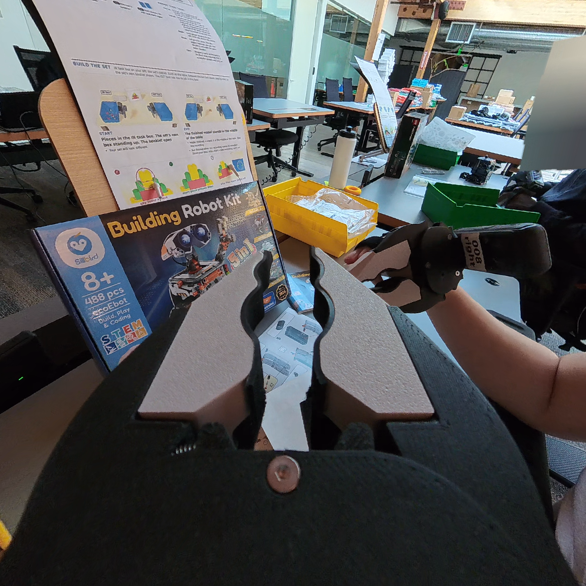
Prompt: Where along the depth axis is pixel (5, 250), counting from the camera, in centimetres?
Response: Approximately 168 cm

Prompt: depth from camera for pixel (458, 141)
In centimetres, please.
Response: Approximately 150 cm

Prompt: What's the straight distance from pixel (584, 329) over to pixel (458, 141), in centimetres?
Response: Approximately 107 cm

